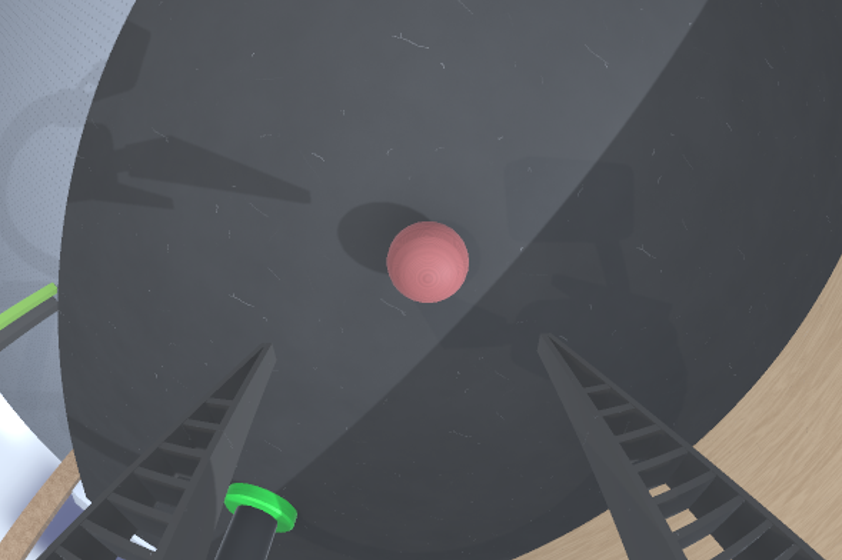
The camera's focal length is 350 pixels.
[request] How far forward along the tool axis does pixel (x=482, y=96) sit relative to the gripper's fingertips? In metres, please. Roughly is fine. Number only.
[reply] 0.10
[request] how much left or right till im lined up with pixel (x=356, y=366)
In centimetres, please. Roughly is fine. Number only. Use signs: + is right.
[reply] -3
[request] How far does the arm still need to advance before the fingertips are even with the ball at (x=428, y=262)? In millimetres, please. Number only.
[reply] 64
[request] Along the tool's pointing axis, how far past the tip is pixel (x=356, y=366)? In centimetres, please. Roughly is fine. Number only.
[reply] 11
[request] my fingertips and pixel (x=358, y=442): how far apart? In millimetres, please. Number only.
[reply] 212
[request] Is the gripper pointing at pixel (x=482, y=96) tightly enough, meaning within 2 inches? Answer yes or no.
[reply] No
